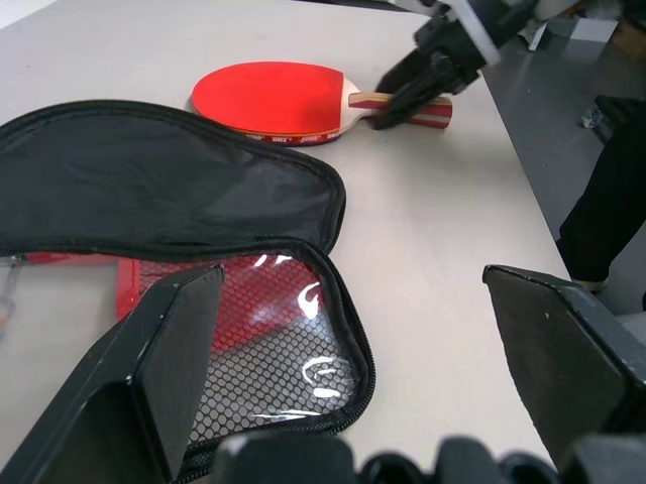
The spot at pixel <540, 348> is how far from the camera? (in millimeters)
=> 79 millimeters
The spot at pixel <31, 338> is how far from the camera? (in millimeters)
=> 213 millimeters
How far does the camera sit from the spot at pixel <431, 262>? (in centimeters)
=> 27.3 centimeters
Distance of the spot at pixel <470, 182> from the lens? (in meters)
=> 0.339 meters
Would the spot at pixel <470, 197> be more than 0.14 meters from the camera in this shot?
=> yes
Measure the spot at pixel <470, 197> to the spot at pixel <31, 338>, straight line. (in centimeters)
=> 31.3 centimeters
